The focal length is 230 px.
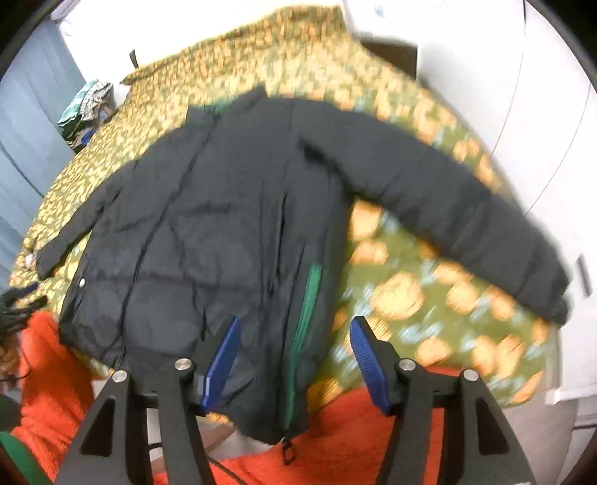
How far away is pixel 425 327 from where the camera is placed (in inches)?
6.36

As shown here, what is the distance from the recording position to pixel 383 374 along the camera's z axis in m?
0.069

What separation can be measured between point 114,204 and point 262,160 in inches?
13.93

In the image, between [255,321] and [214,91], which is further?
[214,91]

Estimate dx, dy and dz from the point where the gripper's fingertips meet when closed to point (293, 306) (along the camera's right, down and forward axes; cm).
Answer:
(-0.2, -0.1, 3.8)

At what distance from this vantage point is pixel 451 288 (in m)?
0.173

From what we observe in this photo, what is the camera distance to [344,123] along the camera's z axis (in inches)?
11.96

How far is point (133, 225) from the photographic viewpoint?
0.306 meters

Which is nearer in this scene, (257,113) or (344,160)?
(344,160)

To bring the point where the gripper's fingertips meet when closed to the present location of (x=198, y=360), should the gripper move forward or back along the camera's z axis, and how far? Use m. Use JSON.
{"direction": "back", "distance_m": 0.054}

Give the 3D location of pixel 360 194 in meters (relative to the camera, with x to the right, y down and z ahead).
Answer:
(0.078, -0.075, 0.257)

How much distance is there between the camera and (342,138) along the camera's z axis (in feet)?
0.927

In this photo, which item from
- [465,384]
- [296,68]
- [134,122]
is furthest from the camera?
[134,122]

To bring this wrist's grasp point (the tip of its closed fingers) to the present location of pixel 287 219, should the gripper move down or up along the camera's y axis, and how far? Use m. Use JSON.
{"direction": "up", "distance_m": 0.075}

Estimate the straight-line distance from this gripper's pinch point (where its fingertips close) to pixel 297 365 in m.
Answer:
0.042

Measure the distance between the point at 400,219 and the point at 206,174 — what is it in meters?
0.289

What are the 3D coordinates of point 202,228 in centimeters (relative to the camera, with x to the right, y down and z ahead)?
(-11.3, -3.6, 26.5)

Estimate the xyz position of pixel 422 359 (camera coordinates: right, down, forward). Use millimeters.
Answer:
(99, 78, 144)

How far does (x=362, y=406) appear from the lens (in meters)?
0.133

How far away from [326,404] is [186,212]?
285 mm

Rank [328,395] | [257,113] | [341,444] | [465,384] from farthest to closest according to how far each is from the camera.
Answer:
[257,113] > [328,395] > [341,444] > [465,384]

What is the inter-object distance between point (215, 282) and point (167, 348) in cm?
8.6

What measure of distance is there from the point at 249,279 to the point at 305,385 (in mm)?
114

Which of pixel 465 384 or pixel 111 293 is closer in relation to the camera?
pixel 465 384

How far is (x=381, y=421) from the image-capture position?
114mm

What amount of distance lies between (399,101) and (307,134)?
23.9 cm

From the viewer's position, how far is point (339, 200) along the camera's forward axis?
0.234m
